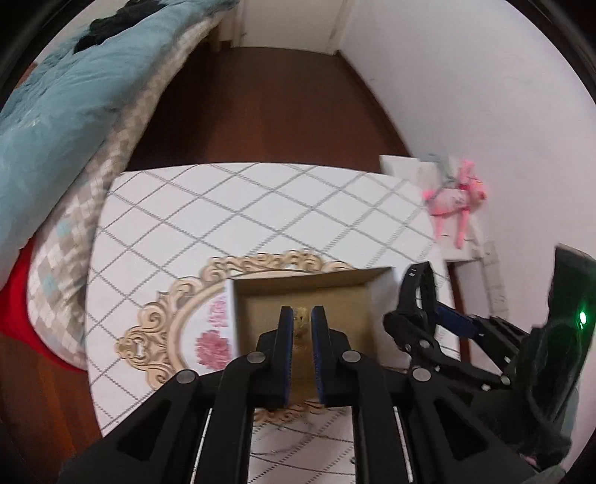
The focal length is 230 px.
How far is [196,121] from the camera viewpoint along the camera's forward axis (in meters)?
0.913

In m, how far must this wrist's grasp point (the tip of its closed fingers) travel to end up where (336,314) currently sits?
0.161

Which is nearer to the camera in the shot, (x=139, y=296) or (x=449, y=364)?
(x=449, y=364)

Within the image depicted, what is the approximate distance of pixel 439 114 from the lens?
74.4 centimetres

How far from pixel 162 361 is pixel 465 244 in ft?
3.108

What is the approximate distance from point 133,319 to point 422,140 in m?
1.223

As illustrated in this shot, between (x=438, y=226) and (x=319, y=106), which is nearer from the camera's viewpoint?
(x=438, y=226)

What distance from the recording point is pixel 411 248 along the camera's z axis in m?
0.342

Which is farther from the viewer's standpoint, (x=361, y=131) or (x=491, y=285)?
(x=361, y=131)

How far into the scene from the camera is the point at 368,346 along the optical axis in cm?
27.1

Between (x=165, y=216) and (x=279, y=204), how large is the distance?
166mm

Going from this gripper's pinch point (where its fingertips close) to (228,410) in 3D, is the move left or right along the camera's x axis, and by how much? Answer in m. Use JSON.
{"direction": "left", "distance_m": 0.018}

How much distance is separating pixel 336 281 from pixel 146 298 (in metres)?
0.235

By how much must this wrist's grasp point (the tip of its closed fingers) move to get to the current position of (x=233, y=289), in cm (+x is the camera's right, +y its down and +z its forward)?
(-6.2, -0.1, 7.9)

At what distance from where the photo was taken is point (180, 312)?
242mm

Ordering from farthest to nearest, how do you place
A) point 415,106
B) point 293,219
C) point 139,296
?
1. point 415,106
2. point 293,219
3. point 139,296

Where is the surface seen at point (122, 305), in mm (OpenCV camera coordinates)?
(-228, 67, 224)

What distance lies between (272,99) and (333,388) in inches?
54.10

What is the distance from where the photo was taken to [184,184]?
29.9 centimetres

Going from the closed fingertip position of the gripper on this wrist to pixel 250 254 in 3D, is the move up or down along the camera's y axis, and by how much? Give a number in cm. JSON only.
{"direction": "up", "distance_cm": 3.3}

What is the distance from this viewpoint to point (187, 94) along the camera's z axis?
3.206ft

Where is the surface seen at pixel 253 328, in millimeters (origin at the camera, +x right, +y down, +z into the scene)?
(-53, 86, 251)

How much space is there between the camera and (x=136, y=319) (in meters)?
0.224

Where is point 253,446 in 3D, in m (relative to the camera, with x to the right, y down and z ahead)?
(-0.056, 0.235, 0.199)

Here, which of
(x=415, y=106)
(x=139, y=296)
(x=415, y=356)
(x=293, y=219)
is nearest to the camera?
(x=415, y=356)

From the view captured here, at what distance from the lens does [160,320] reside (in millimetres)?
232

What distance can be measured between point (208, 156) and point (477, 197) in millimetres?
1051
